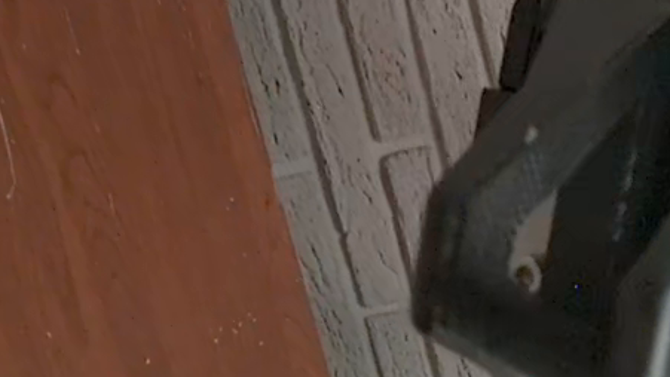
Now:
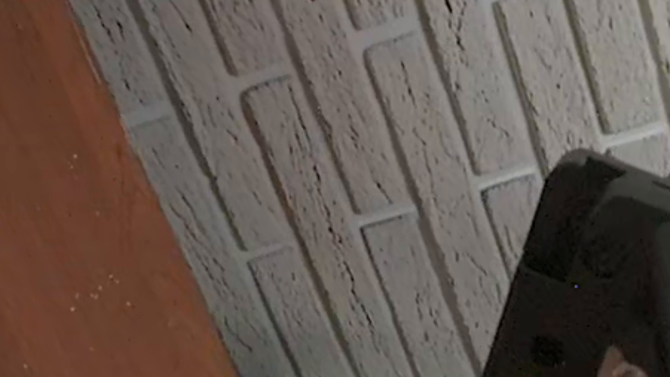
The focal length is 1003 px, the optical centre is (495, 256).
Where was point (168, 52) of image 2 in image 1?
[318, 112]
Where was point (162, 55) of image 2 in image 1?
[313, 114]
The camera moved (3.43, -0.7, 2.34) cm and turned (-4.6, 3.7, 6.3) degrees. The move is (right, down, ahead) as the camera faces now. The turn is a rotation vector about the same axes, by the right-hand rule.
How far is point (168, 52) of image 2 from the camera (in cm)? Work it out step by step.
In image 1: (318, 112)
Lens distortion: small, but non-square pixels can throw off triangulation
Depth by eye ~ 66.2 cm
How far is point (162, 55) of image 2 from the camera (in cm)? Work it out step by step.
In image 1: (313, 114)
Lens distortion: small, but non-square pixels can throw off triangulation
Depth by eye ~ 66.2 cm
